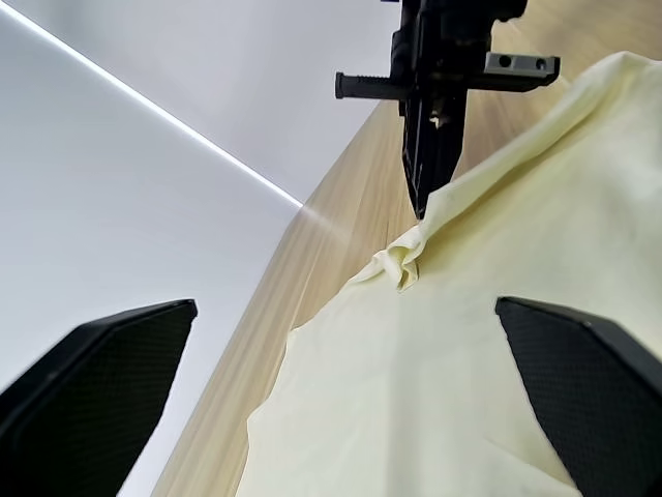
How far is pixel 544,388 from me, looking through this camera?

77mm

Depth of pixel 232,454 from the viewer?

400mm

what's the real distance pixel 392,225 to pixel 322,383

195mm

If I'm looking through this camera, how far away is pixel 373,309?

295mm

